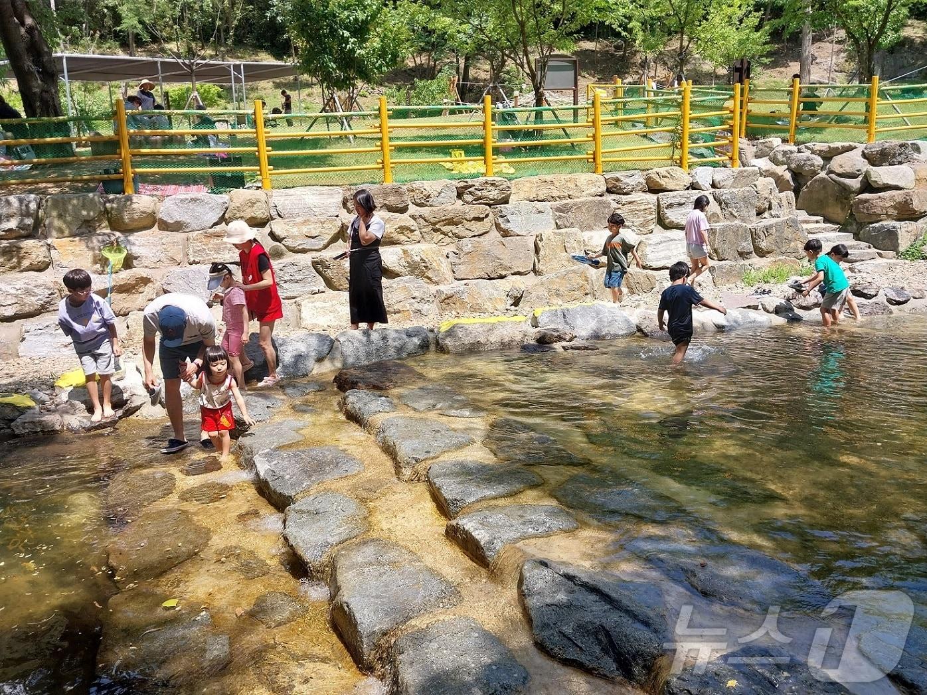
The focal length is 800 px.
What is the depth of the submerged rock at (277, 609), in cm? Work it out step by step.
Opposite edges: (249, 609), (307, 609)
Physical size ~ 28.3 cm
Size in the image = 307 - 249 = 58 px
Distance from the camera = focal length * physical size / size in the image = 800 * 28.3 / 58 = 390.3 cm
